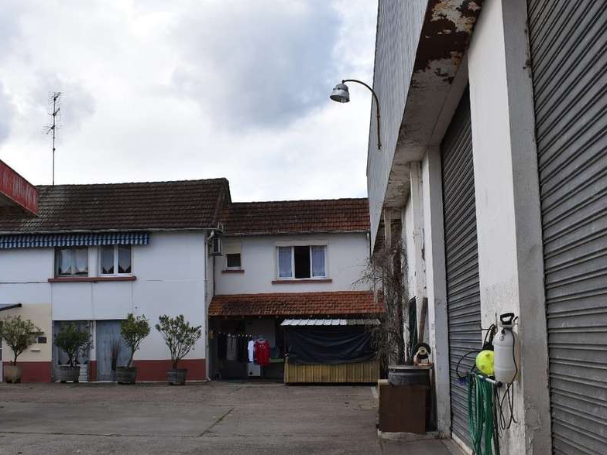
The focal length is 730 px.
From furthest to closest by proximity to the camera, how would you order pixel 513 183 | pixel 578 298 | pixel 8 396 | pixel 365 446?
pixel 8 396
pixel 365 446
pixel 513 183
pixel 578 298

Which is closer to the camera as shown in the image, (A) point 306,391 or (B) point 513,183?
(B) point 513,183

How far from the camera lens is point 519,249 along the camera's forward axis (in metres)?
5.17

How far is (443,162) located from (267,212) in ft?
65.8

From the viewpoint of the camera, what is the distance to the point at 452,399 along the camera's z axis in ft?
33.5

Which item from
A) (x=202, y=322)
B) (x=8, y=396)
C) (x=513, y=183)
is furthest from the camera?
(x=202, y=322)

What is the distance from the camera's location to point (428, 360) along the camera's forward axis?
11565 mm

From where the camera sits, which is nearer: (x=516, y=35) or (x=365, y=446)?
(x=516, y=35)

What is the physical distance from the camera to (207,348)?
2664 centimetres

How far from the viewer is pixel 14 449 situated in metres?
10.0

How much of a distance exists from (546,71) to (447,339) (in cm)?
605

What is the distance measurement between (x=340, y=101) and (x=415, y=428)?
22.4ft

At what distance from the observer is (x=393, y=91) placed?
10.8m

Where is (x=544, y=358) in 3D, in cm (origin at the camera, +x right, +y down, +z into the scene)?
(167, 91, 506)

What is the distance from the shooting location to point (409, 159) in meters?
11.8

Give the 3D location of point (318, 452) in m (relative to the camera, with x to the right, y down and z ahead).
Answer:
(0.21, 3.08, 9.89)

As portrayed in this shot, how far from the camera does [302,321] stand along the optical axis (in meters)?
25.5

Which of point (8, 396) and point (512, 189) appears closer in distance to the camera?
point (512, 189)

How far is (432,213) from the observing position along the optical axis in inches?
412

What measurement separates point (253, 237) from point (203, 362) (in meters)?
5.54

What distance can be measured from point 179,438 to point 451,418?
13.8 feet

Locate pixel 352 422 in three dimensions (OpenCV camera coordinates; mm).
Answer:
(895, 3561, 13179)

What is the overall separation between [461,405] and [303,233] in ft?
64.5
